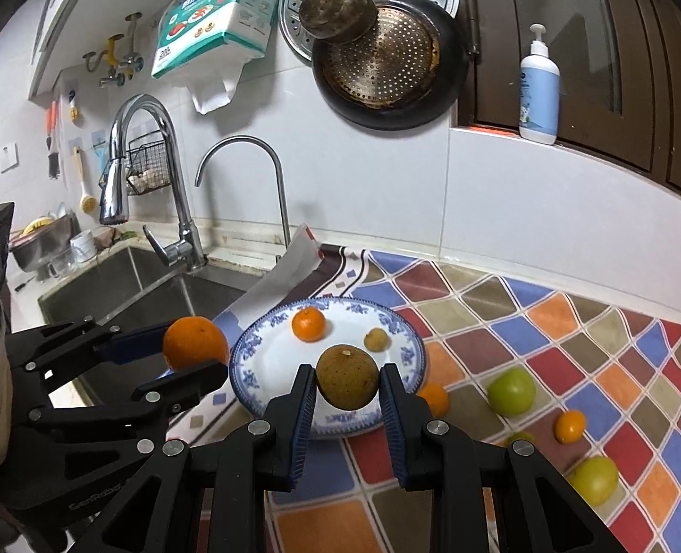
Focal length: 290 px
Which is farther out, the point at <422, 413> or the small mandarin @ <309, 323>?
the small mandarin @ <309, 323>
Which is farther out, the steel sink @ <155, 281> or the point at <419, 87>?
the steel sink @ <155, 281>
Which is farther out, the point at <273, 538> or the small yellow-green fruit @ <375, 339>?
the small yellow-green fruit @ <375, 339>
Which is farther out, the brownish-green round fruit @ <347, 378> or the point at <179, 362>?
the point at <179, 362>
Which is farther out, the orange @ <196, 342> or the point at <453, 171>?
the point at <453, 171>
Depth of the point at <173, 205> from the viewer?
roughly 713 mm
